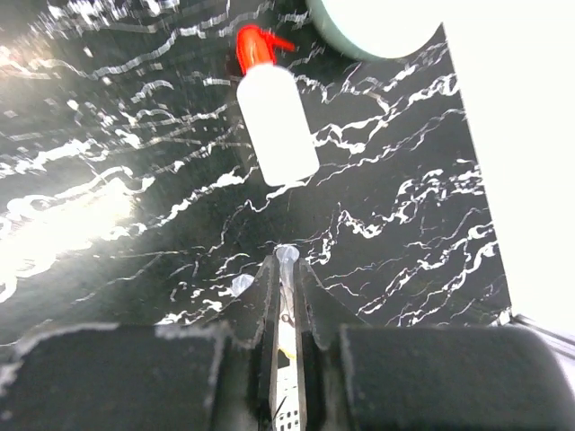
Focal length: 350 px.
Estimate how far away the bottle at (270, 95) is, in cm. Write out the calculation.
Real size: about 14.9 cm
Endpoints: (256, 26), (289, 182)
Size in pixels = sqrt((289 - 256)^2 + (182 - 26)^2) = 159 px
Distance from the camera = focal length * real size / size in pixels = 350 * 14.9 / 159 = 32.8 cm
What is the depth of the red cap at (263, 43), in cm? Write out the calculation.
Real size: about 3.4 cm
Endpoints: (258, 27), (269, 62)
Size in pixels = sqrt((269 - 258)^2 + (62 - 27)^2) = 37 px
Distance from the camera = focal length * real size / size in pixels = 350 * 3.4 / 37 = 32.2 cm
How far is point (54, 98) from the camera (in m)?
0.305
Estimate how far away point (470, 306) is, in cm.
53.8
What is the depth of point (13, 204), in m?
0.303
